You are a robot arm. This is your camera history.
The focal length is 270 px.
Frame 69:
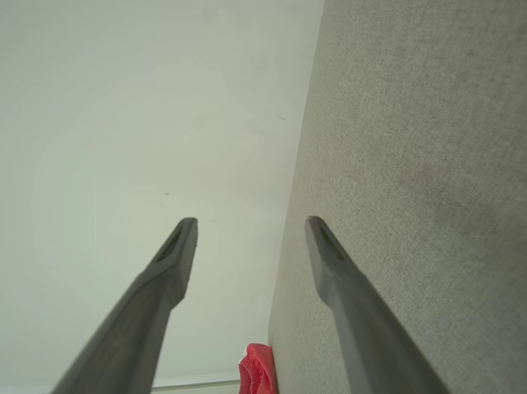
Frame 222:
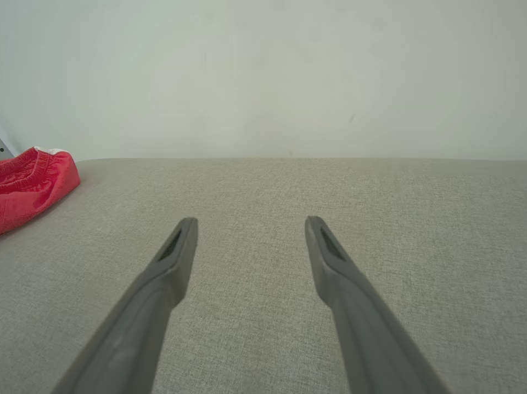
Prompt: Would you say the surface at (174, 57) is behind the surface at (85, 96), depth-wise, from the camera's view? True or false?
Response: false

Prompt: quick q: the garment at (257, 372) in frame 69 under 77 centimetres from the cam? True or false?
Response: true

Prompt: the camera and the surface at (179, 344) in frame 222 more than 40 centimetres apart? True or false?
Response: false

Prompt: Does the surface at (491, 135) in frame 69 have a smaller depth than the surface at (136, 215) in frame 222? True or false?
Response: true

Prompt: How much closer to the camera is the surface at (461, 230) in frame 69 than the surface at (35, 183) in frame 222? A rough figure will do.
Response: 25 centimetres

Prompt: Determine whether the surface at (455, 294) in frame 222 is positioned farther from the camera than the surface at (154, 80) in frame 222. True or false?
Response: false

